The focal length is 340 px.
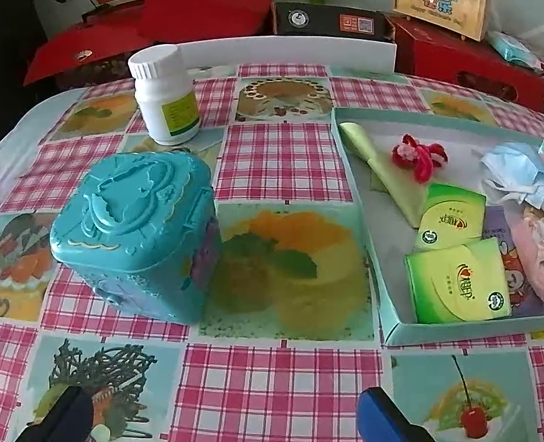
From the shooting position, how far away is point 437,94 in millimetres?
424

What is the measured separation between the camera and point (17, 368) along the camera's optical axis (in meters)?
0.177

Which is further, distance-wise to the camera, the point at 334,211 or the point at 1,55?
the point at 1,55

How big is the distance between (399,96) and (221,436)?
16.90 inches

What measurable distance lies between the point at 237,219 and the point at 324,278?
0.083 m

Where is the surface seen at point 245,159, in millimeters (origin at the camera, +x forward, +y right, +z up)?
(317, -24, 58)

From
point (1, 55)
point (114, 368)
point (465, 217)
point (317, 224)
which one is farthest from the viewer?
point (1, 55)

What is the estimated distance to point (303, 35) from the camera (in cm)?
48.9

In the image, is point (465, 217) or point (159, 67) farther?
point (159, 67)

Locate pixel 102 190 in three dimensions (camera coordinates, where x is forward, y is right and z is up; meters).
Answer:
(0.166, -0.089, 0.020)

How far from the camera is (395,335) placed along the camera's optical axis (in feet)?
0.580

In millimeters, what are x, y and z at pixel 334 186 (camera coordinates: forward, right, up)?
(287, 53, 30)

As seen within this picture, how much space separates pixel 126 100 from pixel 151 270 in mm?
375

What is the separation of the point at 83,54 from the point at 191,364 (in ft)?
2.063

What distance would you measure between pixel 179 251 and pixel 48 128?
0.399 meters

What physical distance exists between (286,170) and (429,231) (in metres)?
0.138

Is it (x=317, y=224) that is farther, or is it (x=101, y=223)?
(x=317, y=224)

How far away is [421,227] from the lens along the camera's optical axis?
22.4 cm

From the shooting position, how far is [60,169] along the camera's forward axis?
32.7 cm

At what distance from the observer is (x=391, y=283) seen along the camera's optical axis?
0.216 meters

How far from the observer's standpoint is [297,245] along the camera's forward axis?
245 millimetres

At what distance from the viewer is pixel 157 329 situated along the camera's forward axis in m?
0.204

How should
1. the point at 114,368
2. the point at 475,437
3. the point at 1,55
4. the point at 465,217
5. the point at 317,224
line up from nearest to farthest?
the point at 475,437, the point at 114,368, the point at 465,217, the point at 317,224, the point at 1,55
